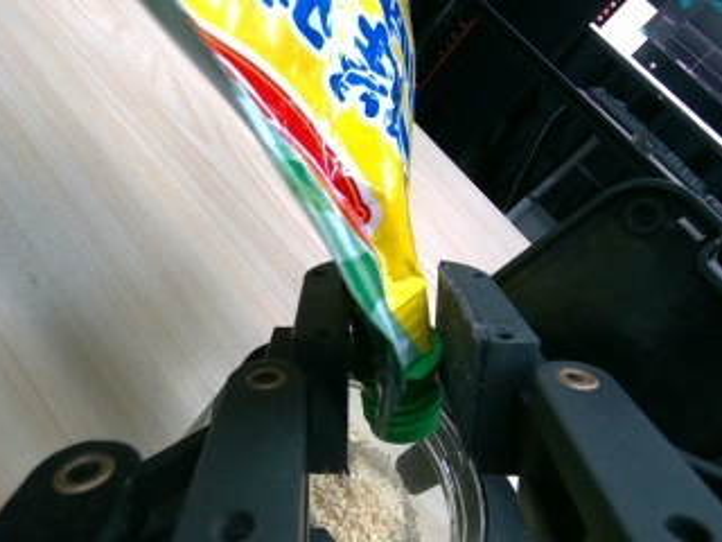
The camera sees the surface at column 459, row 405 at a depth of 9 cm.
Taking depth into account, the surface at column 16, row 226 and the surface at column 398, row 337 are 18 cm apart.
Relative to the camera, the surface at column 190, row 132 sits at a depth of 30 cm.
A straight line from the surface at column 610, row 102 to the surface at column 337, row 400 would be 172 cm long.
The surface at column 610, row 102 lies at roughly 152 cm from the camera.
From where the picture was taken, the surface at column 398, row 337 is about 9 cm away.
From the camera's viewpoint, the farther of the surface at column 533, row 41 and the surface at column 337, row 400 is the surface at column 533, row 41.
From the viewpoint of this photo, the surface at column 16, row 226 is 19 cm away.
